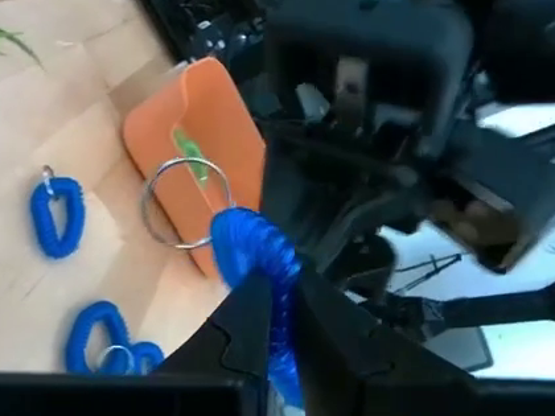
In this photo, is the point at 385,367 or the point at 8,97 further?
the point at 8,97

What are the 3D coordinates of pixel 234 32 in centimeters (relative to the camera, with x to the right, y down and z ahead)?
(-5.7, -23.0, 55.8)

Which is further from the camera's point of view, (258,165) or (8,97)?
(258,165)

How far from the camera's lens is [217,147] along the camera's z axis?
49.0 cm

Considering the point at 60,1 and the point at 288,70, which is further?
the point at 60,1

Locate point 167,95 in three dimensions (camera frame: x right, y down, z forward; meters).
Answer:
(-0.091, -0.092, 0.342)

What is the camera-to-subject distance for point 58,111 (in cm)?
30.0

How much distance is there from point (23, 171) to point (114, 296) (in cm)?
10.4

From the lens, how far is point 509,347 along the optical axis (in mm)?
2259

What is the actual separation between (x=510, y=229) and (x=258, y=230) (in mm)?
135

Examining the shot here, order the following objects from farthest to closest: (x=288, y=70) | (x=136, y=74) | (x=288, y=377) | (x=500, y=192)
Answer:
(x=136, y=74)
(x=500, y=192)
(x=288, y=70)
(x=288, y=377)

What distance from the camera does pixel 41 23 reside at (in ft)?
1.039

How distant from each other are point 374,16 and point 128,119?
0.914 feet

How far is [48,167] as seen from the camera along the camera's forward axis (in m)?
0.270

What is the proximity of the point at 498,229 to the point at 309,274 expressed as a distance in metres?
0.134

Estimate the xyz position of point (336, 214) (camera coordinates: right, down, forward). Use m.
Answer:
(0.022, 0.003, 0.171)

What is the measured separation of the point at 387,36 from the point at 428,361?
0.333ft

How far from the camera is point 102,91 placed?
36.3cm

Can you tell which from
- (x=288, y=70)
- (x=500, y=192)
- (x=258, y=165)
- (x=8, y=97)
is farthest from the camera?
(x=258, y=165)

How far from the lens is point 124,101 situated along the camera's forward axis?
394mm

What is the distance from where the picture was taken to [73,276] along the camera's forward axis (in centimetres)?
26.0

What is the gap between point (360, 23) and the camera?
0.448ft

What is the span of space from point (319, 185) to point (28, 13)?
0.280 metres
